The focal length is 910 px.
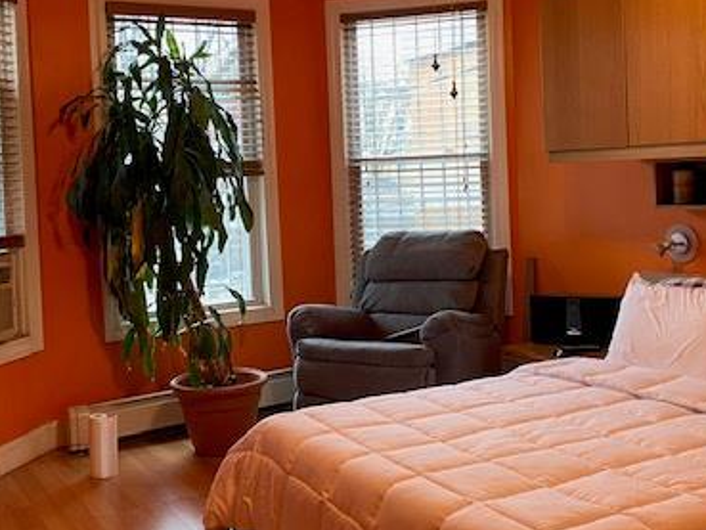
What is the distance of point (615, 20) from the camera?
3976mm

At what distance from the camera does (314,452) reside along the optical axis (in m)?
2.85

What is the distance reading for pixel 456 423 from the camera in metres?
2.99

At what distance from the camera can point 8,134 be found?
441 centimetres

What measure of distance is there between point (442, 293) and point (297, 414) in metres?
1.80

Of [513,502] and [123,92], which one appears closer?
[513,502]

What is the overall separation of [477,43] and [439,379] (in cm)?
195

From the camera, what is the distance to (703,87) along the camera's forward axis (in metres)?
3.65

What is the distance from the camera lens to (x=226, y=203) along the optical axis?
481cm

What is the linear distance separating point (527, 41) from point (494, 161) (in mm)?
691

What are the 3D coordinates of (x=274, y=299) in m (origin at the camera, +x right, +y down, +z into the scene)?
(-0.46, 0.20, 5.35)

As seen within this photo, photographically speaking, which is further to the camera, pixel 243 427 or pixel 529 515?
pixel 243 427

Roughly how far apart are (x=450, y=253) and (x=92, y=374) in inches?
78.2

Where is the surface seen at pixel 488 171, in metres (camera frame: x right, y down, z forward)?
(0.77, -0.54, 5.19)

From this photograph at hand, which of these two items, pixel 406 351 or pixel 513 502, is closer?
pixel 513 502

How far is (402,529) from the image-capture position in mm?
2382

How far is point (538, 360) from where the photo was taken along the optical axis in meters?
4.45

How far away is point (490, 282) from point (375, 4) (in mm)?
1754

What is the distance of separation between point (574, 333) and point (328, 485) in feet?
7.48

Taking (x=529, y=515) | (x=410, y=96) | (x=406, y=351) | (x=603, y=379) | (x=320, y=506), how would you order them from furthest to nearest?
(x=410, y=96) > (x=406, y=351) > (x=603, y=379) > (x=320, y=506) > (x=529, y=515)

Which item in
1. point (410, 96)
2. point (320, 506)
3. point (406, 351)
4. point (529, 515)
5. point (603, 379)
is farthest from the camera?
point (410, 96)

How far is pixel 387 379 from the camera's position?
14.5 ft

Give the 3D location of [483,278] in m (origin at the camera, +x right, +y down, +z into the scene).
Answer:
(0.68, 0.07, 4.84)
